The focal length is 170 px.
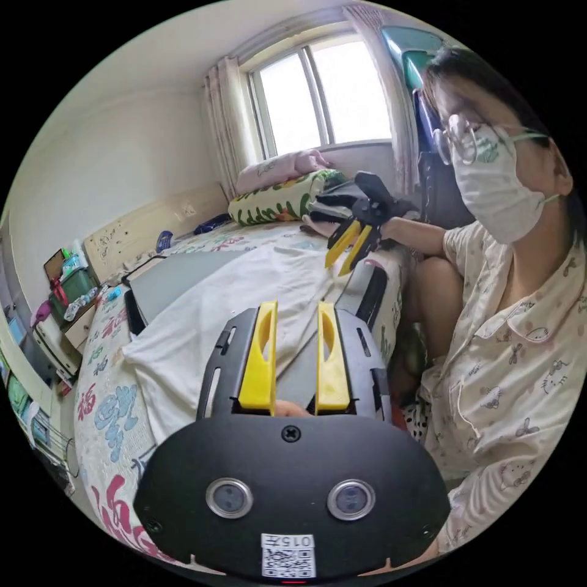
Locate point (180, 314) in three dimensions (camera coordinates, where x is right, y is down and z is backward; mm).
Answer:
(-329, 44, -429)

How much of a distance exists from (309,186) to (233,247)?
0.675 meters

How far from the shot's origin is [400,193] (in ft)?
3.537

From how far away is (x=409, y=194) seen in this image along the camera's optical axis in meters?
1.050

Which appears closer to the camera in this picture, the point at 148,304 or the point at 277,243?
the point at 148,304

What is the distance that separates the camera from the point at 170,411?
0.689 ft

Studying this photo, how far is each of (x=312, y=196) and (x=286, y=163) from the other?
16.91 inches

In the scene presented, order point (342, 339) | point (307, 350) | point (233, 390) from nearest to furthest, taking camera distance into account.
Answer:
point (233, 390) → point (342, 339) → point (307, 350)

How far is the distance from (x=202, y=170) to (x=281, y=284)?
3.056 metres

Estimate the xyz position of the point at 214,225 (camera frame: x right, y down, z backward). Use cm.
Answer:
(-109.8, -100.9, -207.8)

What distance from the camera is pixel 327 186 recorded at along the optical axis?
3.571 ft

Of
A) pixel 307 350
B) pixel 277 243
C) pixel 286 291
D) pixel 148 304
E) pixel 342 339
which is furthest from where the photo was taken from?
pixel 277 243

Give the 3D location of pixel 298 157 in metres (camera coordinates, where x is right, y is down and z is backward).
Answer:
(0.026, -1.102, -1.071)

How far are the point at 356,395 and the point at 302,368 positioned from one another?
0.209m

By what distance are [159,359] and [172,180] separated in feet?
9.491

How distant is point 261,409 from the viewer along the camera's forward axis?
0.198 ft

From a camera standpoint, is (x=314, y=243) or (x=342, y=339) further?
(x=314, y=243)

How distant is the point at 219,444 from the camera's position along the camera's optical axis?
0.132 feet

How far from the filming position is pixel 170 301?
536 millimetres

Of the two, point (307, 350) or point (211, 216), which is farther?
point (211, 216)

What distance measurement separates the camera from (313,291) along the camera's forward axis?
0.428 metres

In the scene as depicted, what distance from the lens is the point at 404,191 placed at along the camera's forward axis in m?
1.050

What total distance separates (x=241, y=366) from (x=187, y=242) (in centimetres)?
217.0
